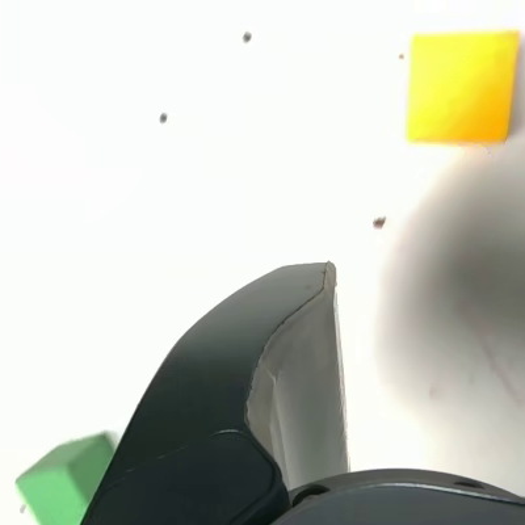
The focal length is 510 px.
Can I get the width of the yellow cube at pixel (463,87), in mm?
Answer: Around 40mm
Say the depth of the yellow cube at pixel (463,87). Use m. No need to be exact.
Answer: Around 0.20m
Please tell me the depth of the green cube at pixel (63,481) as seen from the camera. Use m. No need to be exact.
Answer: Around 0.29m
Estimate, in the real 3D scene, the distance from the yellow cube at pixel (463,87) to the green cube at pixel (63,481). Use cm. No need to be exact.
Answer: Around 29cm
